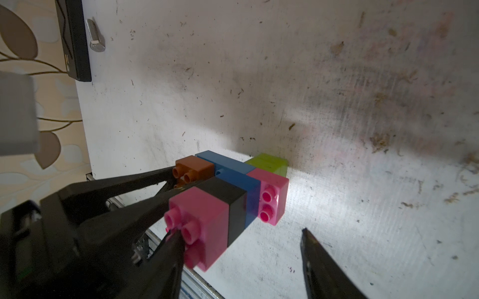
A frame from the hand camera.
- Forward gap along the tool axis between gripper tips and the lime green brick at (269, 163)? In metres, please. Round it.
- around 0.08 m
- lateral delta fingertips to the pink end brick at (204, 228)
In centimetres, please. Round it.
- left 2 cm
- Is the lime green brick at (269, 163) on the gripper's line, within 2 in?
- yes
